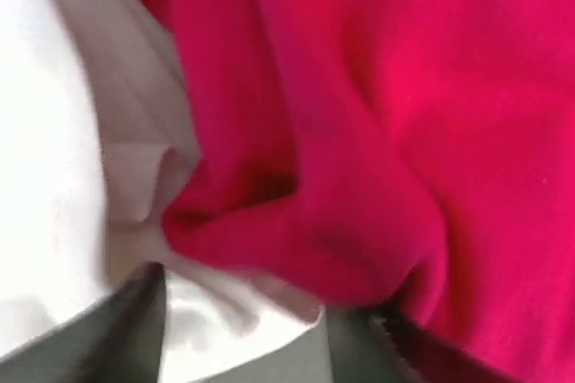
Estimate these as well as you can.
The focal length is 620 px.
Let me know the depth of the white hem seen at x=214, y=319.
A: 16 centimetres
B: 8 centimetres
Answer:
A
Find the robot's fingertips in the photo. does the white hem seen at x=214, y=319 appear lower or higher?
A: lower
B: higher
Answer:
A
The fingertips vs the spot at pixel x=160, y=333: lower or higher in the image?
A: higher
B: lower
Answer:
A
